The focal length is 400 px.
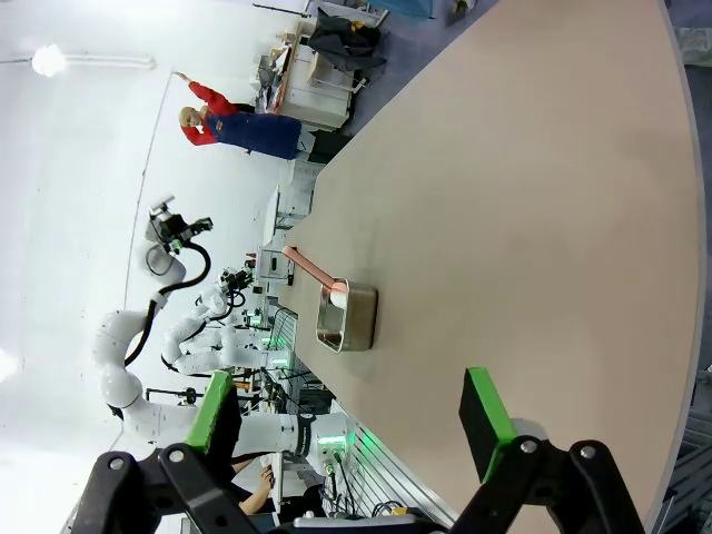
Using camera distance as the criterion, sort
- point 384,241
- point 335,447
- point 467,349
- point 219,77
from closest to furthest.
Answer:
1. point 467,349
2. point 384,241
3. point 335,447
4. point 219,77

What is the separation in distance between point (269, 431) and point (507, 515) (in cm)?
106.4

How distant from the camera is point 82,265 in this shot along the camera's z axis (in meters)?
4.296

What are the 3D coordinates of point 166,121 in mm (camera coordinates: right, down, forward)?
(-2491, -1959, 4611)

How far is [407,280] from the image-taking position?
0.573 metres

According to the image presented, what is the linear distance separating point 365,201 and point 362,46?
3236 millimetres

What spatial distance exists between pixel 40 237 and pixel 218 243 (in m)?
2.463

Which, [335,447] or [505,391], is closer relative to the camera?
[505,391]

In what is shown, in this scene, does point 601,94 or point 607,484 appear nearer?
point 607,484

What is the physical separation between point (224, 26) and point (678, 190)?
519.3cm

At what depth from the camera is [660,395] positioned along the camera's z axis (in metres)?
0.198

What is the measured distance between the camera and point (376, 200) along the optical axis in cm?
73.3

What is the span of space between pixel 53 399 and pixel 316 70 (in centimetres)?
533.2

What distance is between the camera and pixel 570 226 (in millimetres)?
299

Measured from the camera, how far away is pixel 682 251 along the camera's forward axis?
0.648 feet

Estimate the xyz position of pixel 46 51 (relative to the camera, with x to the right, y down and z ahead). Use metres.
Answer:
(-3.742, -2.650, 3.257)

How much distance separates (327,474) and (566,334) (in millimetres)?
978

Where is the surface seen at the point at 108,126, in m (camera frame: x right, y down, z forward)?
(-3.200, -1.876, 4.267)

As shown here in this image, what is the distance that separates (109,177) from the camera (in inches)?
171.80

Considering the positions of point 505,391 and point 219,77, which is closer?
point 505,391

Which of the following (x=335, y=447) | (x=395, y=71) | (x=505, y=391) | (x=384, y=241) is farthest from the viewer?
(x=395, y=71)

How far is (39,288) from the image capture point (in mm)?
4054

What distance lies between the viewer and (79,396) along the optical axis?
4311 mm
